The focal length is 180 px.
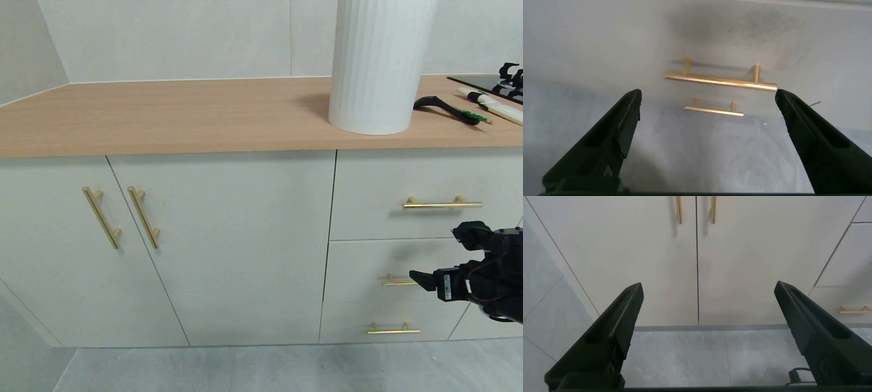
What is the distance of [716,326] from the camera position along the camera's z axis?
799 millimetres

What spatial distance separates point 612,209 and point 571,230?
140mm

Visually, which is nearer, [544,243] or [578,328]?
[544,243]

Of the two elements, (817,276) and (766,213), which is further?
(817,276)

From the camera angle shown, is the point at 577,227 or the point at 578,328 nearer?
the point at 577,227

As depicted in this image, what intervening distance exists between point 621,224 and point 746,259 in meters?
0.357

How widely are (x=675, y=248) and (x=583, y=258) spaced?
27.8 centimetres

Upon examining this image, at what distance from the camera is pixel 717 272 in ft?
1.835

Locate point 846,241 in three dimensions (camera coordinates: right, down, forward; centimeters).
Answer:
(41.5, -14.6, 48.7)

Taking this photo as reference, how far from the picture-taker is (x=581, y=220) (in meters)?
0.446

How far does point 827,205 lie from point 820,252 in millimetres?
137

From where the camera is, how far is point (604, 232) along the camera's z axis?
467 millimetres

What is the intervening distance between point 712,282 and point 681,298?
0.432 feet

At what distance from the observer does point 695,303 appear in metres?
0.659

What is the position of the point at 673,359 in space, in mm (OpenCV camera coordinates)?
(-99, 280, 758)

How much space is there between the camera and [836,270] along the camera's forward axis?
556 mm

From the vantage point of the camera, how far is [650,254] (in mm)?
514

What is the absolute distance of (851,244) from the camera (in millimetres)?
495

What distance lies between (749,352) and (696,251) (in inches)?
20.35

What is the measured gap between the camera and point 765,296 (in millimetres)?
634

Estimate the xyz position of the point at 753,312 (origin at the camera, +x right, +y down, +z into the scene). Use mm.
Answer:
(223, 72, 699)
